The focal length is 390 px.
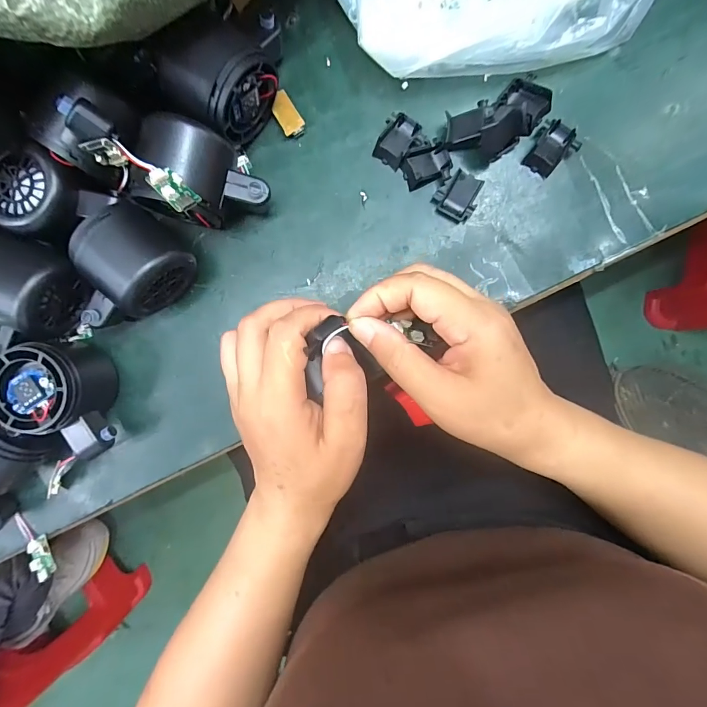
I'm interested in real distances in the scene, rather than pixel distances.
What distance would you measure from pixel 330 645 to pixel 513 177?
301 millimetres

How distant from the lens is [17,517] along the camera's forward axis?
12.04 inches

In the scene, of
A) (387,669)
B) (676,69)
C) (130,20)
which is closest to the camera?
(387,669)

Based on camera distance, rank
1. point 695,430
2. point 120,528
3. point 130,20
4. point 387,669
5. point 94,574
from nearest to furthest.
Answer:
1. point 387,669
2. point 130,20
3. point 695,430
4. point 94,574
5. point 120,528

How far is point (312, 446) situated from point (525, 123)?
244 mm

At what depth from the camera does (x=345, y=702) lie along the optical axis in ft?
0.530

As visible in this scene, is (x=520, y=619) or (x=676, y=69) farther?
(x=676, y=69)

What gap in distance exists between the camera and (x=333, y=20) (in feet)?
0.899

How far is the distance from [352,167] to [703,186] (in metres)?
0.241

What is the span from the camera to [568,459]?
0.713 feet

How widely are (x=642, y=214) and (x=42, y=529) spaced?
1.653 ft

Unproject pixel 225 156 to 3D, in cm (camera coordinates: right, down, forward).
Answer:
(-8.1, -12.6, 25.1)

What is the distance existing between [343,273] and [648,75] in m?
0.247

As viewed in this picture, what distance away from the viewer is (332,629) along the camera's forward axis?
0.635 feet

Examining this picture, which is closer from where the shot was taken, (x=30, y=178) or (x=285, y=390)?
(x=285, y=390)

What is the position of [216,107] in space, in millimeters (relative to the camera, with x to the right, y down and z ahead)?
(-80, -144, 230)

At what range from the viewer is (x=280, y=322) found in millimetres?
209

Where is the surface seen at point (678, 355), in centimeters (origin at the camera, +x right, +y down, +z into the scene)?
(82.4, 0.4, 99.7)

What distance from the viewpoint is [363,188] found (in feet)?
0.917

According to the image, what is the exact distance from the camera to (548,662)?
153 millimetres

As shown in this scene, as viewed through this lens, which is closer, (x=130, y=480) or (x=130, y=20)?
(x=130, y=20)

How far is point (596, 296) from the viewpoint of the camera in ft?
3.303

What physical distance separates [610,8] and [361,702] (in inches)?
15.47
